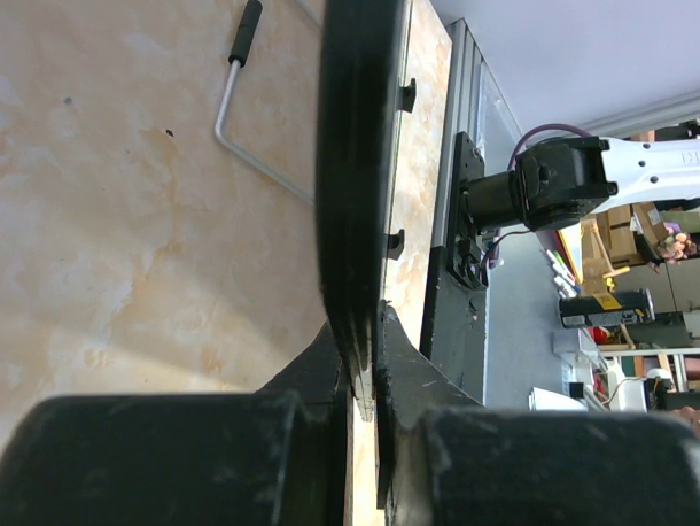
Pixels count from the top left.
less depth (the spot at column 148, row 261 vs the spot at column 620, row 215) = spot at column 148, row 261
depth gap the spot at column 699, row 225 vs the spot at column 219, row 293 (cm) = 332.3
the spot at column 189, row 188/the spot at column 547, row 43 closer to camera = spot at column 189, row 188
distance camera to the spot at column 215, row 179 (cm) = 25.2
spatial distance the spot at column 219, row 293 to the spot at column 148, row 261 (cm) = 4.3
